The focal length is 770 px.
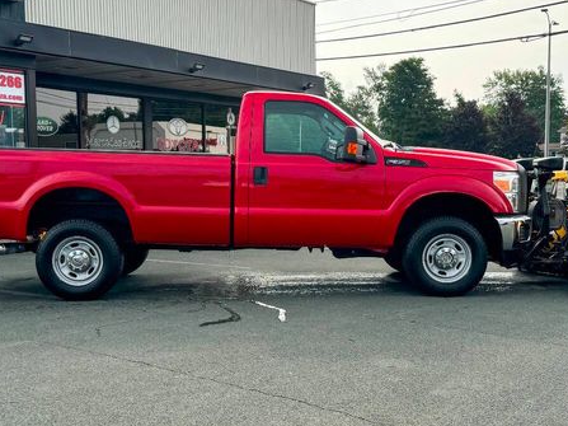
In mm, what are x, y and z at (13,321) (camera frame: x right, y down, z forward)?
(-2499, 997, 7055)

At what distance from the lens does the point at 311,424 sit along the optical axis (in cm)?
426

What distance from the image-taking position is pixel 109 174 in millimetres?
8086

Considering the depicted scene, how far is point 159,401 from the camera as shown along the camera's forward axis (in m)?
4.64

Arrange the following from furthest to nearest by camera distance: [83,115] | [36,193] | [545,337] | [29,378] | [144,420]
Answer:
1. [83,115]
2. [36,193]
3. [545,337]
4. [29,378]
5. [144,420]

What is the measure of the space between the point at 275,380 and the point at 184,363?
795 mm

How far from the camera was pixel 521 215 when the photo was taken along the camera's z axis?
333 inches

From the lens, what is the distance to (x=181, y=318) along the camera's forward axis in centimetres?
718

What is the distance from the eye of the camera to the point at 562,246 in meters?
8.94

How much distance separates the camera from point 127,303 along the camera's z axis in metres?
8.03

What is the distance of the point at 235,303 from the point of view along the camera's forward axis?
804cm

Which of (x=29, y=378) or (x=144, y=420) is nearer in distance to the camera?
(x=144, y=420)

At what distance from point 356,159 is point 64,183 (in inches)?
121

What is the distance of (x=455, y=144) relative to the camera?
2916 inches

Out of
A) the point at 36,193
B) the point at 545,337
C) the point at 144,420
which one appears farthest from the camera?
the point at 36,193

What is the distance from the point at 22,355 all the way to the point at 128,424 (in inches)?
74.2

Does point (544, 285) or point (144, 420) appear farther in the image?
point (544, 285)

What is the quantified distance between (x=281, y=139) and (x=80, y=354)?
3507 millimetres

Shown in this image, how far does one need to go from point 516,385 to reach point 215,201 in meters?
4.11

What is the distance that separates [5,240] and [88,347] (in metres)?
2.74

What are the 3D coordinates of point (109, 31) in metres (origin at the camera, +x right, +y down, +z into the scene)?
(-3.69, -3.85, 16.33)

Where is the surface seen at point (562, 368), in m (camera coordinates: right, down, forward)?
(1.97, 1.10, 5.42)

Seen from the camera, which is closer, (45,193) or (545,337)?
(545,337)
